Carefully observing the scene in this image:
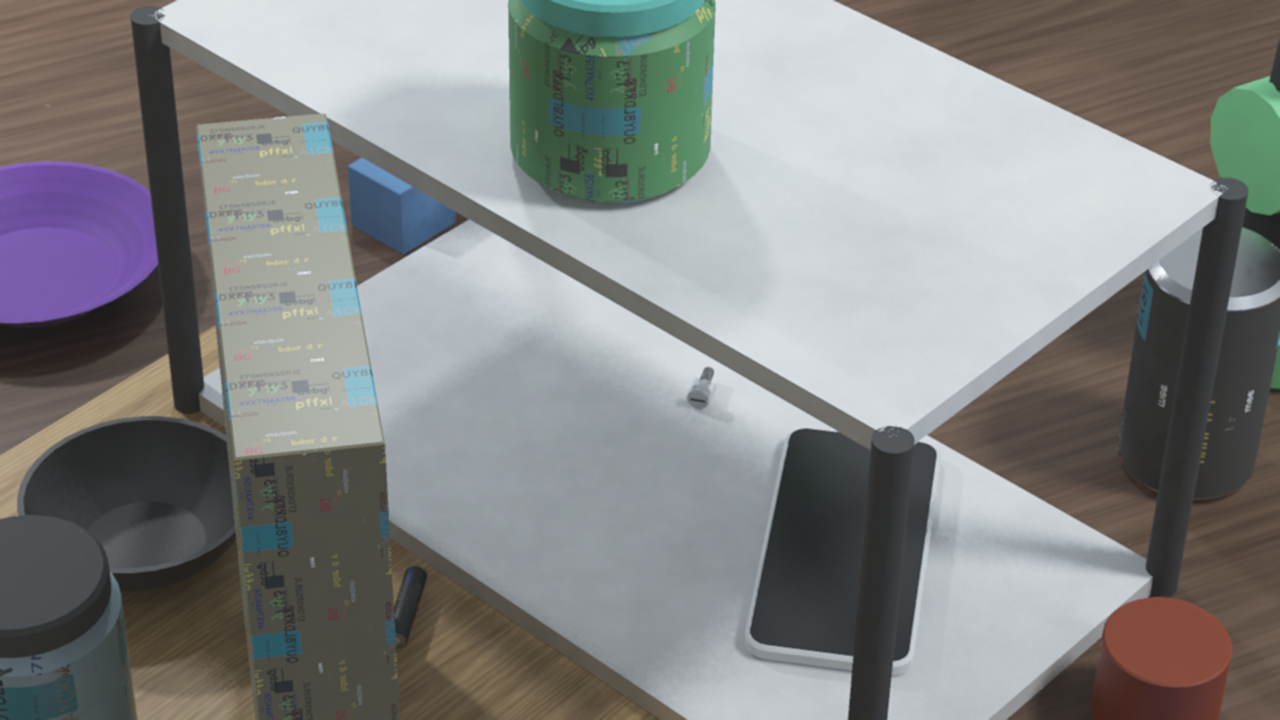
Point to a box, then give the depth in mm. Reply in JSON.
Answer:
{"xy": [299, 424], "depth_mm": 988}

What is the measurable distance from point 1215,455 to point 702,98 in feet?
1.135

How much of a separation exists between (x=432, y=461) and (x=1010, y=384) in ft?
0.969

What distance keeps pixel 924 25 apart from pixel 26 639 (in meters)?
0.796

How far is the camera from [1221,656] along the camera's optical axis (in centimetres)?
122.1

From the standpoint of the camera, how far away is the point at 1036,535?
1.332 m

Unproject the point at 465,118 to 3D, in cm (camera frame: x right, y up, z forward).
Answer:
(-7.4, 10.2, 121.4)

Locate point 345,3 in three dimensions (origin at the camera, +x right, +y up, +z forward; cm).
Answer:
(-13.2, 16.0, 128.5)

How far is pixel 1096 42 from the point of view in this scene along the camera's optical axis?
5.540 ft

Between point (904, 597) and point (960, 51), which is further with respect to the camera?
point (960, 51)

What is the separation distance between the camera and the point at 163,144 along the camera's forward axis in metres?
1.309

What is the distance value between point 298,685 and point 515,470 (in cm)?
33.0

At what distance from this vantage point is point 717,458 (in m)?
1.371

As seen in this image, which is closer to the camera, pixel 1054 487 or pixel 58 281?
pixel 1054 487

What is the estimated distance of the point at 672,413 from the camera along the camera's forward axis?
4.584 feet

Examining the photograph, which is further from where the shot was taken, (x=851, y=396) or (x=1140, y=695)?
(x=1140, y=695)

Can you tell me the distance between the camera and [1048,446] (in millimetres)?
1400

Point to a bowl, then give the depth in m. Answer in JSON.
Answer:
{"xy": [140, 495], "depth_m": 1.352}

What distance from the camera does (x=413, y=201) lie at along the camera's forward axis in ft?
4.923
